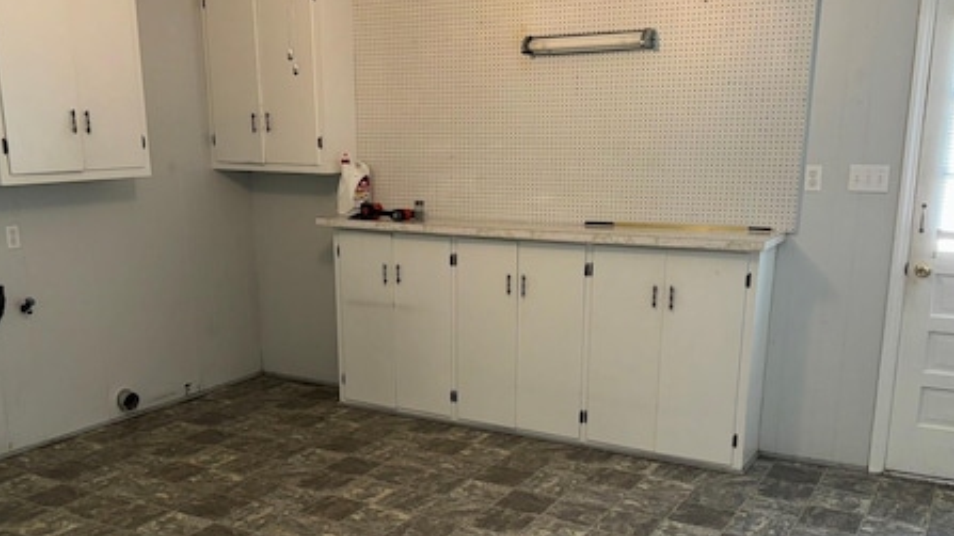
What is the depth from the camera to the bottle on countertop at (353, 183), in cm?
501.2
